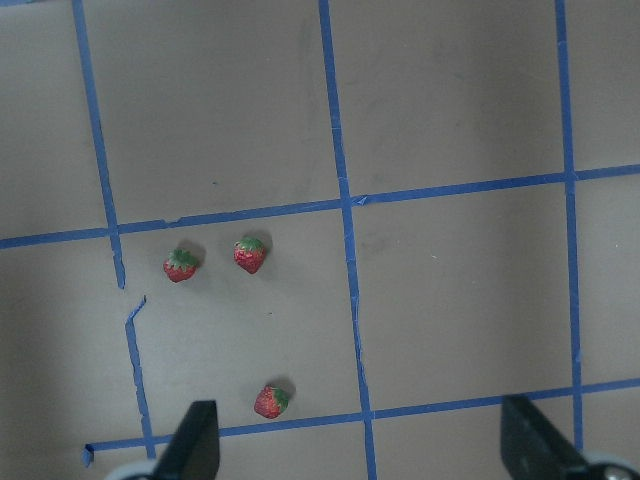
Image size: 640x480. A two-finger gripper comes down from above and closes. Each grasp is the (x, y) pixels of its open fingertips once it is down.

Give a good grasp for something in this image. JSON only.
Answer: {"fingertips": [[229, 237], [270, 271]]}

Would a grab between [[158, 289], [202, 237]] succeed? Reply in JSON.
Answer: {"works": true}

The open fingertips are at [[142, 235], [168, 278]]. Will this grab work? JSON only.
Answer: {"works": false, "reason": "finger_hits_object"}

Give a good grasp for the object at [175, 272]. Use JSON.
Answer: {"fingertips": [[168, 242], [196, 284]]}

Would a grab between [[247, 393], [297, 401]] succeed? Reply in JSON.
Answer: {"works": true}

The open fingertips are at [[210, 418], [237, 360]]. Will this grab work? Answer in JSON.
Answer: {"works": false, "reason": "misses"}

